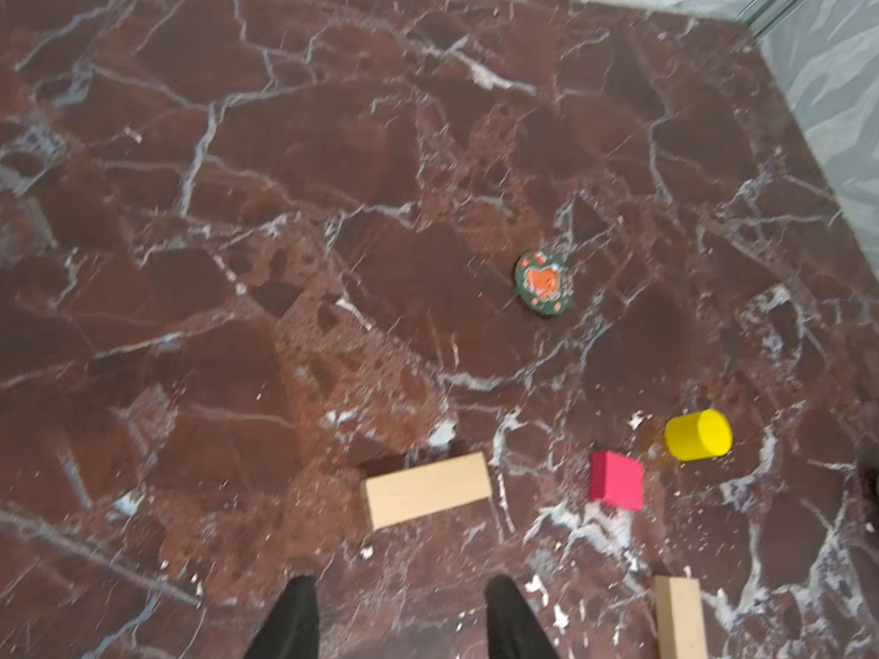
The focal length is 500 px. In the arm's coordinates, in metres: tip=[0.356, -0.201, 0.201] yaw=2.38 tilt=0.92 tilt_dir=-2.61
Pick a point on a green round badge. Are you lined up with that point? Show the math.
Green round badge: pixel (541, 275)
Where the gripper would land, going straight down: (278, 577)
Error right in the image ≈ 0.173 m
Error up in the image ≈ 0.187 m
Image right, in the arm's axes = (cos(yaw), sin(yaw)) = (cos(2.38), sin(2.38)) = (-0.724, 0.690)
Image up, in the arm's axes = (-sin(yaw), cos(yaw)) = (-0.690, -0.724)
Move = error right × image right + error up × image up = 0.173 × (-0.724, 0.690) + 0.187 × (-0.690, -0.724) = (-0.254, -0.016) m
Goal = tip + move = (0.356, -0.201) + (-0.254, -0.016) = (0.102, -0.217) m
Distance to move = √((-0.254)² + (-0.016)²) = 0.255 m
Lined up (within 0.02 m)? 0.255 ≥ 0.02, so no
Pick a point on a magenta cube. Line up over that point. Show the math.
Magenta cube: pixel (615, 486)
Where the gripper would land, going straight down: (278, 577)
Error right in the image ≈ 0.210 m
Error up in the image ≈ 0.046 m
Image right, in the arm's axes = (cos(yaw), sin(yaw)) = (cos(2.38), sin(2.38)) = (-0.724, 0.690)
Image up, in the arm's axes = (-sin(yaw), cos(yaw)) = (-0.690, -0.724)
Move = error right × image right + error up × image up = 0.210 × (-0.724, 0.690) + 0.046 × (-0.690, -0.724) = (-0.184, 0.112) m
Goal = tip + move = (0.356, -0.201) + (-0.184, 0.112) = (0.172, -0.089) m
Distance to move = √((-0.184)² + 0.112²) = 0.215 m
Lined up to begin with (within 0.02 m)? 0.215 ≥ 0.02, so no
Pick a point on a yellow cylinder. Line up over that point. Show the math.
Yellow cylinder: pixel (699, 434)
Where the gripper would land, going straight down: (278, 577)
Error right in the image ≈ 0.276 m
Error up in the image ≈ 0.079 m
Image right, in the arm's axes = (cos(yaw), sin(yaw)) = (cos(2.38), sin(2.38)) = (-0.724, 0.690)
Image up, in the arm's axes = (-sin(yaw), cos(yaw)) = (-0.690, -0.724)
Move = error right × image right + error up × image up = 0.276 × (-0.724, 0.690) + 0.079 × (-0.690, -0.724) = (-0.254, 0.133) m
Goal = tip + move = (0.356, -0.201) + (-0.254, 0.133) = (0.102, -0.068) m
Distance to move = √((-0.254)² + 0.133²) = 0.287 m
Lined up to begin with (within 0.02 m)? 0.287 ≥ 0.02, so no
